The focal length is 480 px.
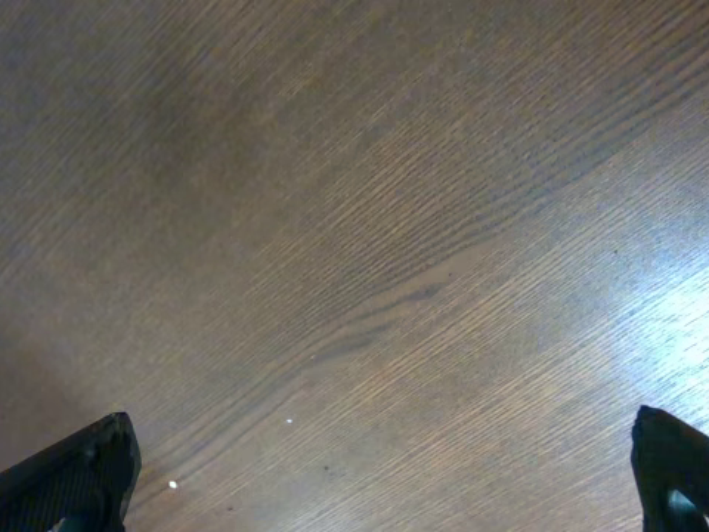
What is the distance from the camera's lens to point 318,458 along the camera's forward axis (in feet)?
1.00

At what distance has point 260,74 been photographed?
0.26 meters

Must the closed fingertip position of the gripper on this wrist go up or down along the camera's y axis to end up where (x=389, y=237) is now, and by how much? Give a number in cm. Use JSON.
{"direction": "up", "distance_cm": 5.1}

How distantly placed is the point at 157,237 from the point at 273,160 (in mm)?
88

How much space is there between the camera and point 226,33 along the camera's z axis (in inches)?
10.33

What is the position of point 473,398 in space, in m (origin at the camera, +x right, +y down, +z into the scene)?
(0.070, 0.078, 0.281)

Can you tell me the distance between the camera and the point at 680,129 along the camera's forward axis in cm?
23.5

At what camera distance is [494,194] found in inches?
10.08

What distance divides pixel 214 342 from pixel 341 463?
11.1 cm

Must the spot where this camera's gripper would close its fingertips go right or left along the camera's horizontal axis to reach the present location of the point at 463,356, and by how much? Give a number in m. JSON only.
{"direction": "right", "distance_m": 0.061}

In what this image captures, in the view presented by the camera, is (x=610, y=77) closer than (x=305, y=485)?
Yes

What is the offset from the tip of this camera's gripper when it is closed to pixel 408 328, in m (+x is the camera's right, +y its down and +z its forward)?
(0.029, 0.002, 0.184)

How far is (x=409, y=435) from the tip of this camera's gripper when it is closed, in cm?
21.1

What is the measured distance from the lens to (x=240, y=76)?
0.27 metres

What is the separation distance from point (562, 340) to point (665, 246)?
0.07 m

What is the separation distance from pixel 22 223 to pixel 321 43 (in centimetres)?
21.9

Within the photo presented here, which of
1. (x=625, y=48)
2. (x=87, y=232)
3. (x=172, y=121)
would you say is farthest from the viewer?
(x=87, y=232)

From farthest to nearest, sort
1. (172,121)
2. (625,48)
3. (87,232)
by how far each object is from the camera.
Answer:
(87,232) → (172,121) → (625,48)

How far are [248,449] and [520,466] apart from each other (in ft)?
0.56

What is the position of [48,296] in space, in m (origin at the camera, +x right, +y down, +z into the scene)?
(-0.198, 0.020, 0.314)

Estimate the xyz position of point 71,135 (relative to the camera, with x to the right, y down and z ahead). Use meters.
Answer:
(-0.169, -0.078, 0.289)

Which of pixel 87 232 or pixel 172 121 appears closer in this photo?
pixel 172 121

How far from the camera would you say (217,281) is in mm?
292

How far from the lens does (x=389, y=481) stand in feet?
0.98

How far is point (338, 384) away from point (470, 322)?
0.289 feet

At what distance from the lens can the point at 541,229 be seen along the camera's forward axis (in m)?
0.26

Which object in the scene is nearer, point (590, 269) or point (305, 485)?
point (590, 269)
